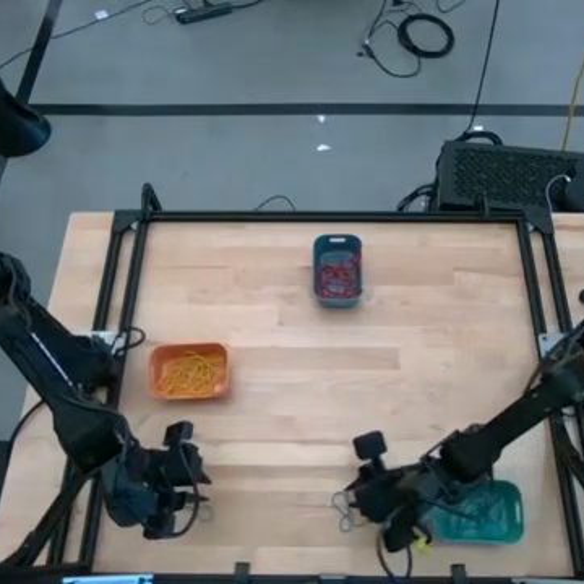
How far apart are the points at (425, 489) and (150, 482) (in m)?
0.407
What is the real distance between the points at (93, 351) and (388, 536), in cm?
58.2
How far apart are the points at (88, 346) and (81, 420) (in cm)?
23.4
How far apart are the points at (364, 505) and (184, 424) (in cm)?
31.9
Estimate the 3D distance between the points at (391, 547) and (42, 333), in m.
0.641
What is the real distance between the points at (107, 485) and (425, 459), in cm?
43.8
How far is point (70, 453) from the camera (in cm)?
69.2
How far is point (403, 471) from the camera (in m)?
0.810
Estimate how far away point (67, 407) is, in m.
0.692
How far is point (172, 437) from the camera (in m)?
0.849
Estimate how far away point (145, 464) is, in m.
0.766
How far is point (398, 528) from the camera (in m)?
0.816
